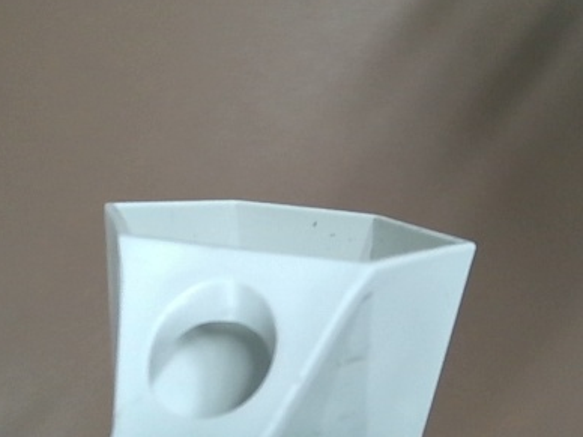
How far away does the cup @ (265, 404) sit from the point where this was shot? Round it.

9cm

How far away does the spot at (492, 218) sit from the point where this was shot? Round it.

54cm

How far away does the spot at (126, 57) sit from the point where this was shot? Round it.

50cm

